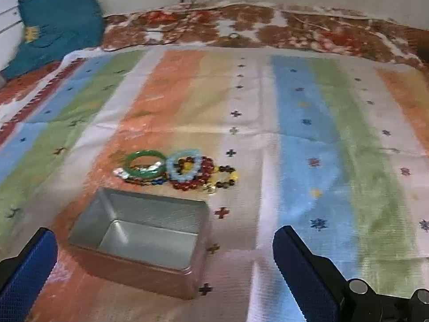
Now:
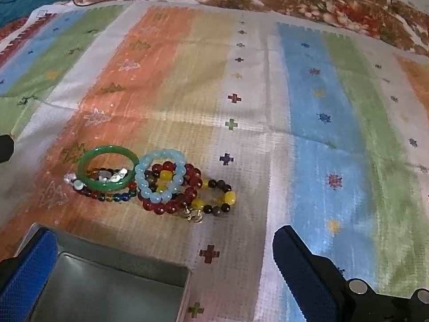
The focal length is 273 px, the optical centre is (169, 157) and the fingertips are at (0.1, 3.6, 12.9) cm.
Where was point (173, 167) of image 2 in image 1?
[193, 160]
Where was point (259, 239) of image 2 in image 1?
[256, 200]
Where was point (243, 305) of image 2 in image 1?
[248, 241]
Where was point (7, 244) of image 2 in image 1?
[69, 217]
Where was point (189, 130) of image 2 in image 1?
[202, 137]
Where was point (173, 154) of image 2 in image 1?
[192, 152]
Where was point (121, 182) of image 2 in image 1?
[156, 172]
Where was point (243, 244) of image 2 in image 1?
[246, 204]
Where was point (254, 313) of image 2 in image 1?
[256, 245]
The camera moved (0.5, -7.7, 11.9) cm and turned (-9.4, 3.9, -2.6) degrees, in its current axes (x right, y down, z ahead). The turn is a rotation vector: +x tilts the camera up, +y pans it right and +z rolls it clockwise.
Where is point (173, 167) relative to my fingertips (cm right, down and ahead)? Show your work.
In image 1: (193, 160)
Lens distortion: small
With the camera's turn undone = (193, 160) rotated by (9.4, -3.9, 2.6) degrees = (175, 116)
Disparity in y = 116 - 167 = -51 px
Pixels from centre = 116 - 157 = -41 px
Depth = (focal length * move down - pixels from centre * move ahead) / disparity = (273 * (-7.7) - (-41) * 11.9) / (-51) = (-2102.1 - (-487.9)) / (-51) = -1614.2 / (-51) = 31.7 cm
Right of the camera = (x - centre x) * depth / focal length = (173 - 169) * 31.7 / 273 = 0.5 cm
Down from the camera = (y - centre y) * depth / focal length = (167 - 157) * 31.7 / 273 = 1.2 cm
From the fingertips = (right, down, depth) - fingertips = (0.5, 1.2, 31.7) - (0.1, 3.6, 12.9) = (0.4, -2.4, 18.8) cm
Would closing now pinch that exact spot? no
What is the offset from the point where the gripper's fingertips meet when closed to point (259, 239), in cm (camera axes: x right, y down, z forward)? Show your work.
In image 1: (256, 200)
Lens distortion: significant, but it mostly cancels in the depth
With the camera's turn undone = (256, 200) rotated by (9.4, -3.9, 2.6) degrees = (234, 158)
Disparity in y = 158 - 239 = -81 px
Pixels from centre = 158 - 157 = 1 px
Depth = (focal length * move down - pixels from centre * move ahead) / disparity = (273 * (-7.7) - 1 * 11.9) / (-81) = (-2102.1 - 11.9) / (-81) = -2114 / (-81) = 26.1 cm
Right of the camera: about 9.2 cm
Down from the camera: about 8.4 cm
From the fingertips = (right, down, depth) - fingertips = (9.2, 8.4, 26.1) - (0.1, 3.6, 12.9) = (9.1, 4.8, 13.2) cm
Would closing now pinch that exact spot? no
